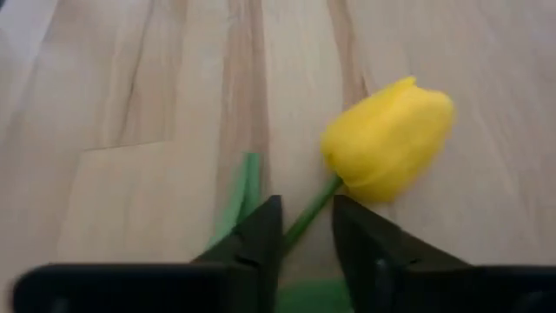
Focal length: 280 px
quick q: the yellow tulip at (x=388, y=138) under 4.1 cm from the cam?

No.

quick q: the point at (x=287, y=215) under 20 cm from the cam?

Yes.

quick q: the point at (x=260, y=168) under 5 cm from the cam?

No.

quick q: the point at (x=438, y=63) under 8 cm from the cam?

No.

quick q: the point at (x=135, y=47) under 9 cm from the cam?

No.

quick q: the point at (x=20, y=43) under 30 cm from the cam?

Yes.

